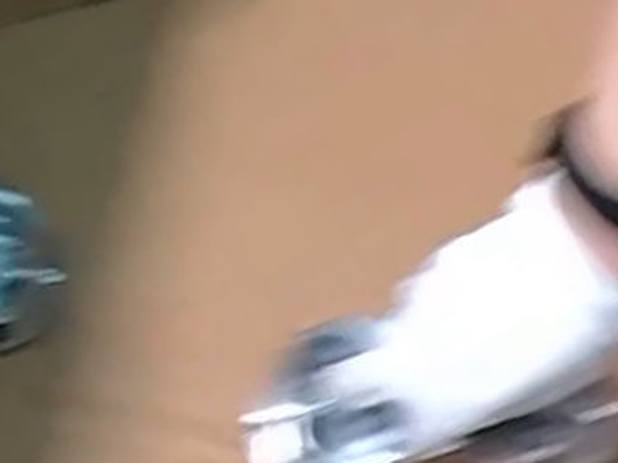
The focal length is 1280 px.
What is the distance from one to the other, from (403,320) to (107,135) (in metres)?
0.291

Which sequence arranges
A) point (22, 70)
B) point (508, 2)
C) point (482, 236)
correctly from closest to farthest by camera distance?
point (482, 236), point (22, 70), point (508, 2)

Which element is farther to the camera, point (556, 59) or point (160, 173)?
point (556, 59)

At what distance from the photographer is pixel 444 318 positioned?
54.1 centimetres

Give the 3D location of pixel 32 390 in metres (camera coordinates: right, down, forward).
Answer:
(-0.141, 0.082, 0.641)

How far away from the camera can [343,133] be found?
0.900m

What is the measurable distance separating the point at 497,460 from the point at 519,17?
0.454 meters

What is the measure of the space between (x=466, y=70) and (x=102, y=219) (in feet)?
0.973

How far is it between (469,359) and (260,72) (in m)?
0.381

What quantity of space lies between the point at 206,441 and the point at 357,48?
349mm

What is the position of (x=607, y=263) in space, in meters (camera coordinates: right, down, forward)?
(0.105, 0.012, 0.469)

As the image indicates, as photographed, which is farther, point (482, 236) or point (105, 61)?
point (105, 61)

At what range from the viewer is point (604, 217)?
46.8 cm

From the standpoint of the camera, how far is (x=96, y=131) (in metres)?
0.772

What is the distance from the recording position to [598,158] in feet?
1.511

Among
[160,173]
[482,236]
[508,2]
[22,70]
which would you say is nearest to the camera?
[482,236]

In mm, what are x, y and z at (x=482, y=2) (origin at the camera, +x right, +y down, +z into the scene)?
(121, -161, 920)

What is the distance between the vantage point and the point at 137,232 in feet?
2.667

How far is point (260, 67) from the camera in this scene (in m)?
0.854

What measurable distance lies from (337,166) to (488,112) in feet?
0.398

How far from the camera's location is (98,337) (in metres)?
0.746

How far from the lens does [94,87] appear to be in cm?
76.4

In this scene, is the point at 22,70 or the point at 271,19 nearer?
the point at 22,70
